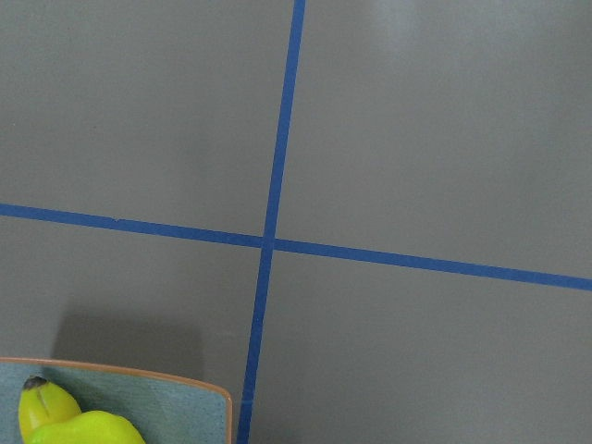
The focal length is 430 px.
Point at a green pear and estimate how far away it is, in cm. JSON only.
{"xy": [95, 425], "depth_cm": 29.9}
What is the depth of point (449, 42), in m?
0.385
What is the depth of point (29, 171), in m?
0.375
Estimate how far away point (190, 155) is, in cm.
37.8
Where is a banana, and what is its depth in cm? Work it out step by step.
Pixel: (43, 402)
Endpoints: (27, 380), (51, 422)
Size in pixels = sqrt((51 - 27)**2 + (422 - 380)**2) = 48 px
Real size ~ 3.5 cm
Depth = focal length * real size / size in pixels = 430 * 3.5 / 48 = 31.4 cm
